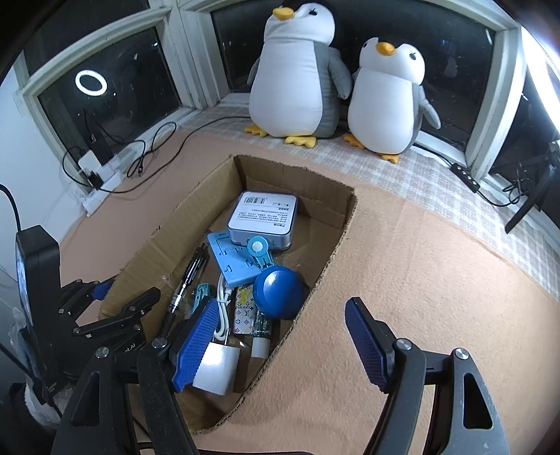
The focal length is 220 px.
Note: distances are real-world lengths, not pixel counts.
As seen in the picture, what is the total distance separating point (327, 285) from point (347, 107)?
0.309 meters

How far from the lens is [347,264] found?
22.7cm

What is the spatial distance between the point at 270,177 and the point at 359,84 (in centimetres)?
21.4

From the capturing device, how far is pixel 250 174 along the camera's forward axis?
270 millimetres

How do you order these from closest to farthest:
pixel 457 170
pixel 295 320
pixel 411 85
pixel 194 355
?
pixel 194 355 → pixel 295 320 → pixel 411 85 → pixel 457 170

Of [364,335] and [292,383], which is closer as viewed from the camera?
[364,335]

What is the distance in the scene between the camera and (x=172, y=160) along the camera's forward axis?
385 mm

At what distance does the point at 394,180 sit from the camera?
29.0cm

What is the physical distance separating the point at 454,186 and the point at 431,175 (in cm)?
4.7

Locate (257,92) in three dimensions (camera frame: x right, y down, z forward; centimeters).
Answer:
(-4.4, -27.4, 32.3)

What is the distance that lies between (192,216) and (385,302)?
23.6cm

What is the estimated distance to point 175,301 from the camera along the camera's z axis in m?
0.206

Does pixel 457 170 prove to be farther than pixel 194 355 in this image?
Yes

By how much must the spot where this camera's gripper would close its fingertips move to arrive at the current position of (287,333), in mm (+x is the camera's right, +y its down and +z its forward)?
(3, 25, 9)

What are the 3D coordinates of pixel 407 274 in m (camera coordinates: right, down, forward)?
(0.141, 0.036, 0.211)

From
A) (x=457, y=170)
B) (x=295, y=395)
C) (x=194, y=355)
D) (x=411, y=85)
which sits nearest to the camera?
(x=194, y=355)

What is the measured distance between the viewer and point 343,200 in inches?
8.44

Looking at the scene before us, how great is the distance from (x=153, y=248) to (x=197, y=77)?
53.9 cm

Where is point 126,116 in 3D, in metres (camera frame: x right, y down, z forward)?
(-0.412, -0.337, 0.388)

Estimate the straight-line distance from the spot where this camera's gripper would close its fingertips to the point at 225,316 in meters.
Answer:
0.088

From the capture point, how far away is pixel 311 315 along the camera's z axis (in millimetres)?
203

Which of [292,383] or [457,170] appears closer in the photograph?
[292,383]

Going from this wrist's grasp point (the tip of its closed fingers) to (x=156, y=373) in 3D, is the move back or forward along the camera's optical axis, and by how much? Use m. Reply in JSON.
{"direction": "back", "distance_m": 0.075}

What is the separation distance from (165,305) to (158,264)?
4.9 cm

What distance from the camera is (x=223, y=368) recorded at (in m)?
0.156

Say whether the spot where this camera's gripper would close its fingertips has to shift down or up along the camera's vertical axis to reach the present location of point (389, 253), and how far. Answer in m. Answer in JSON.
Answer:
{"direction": "up", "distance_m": 0.025}

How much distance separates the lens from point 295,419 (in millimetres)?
150
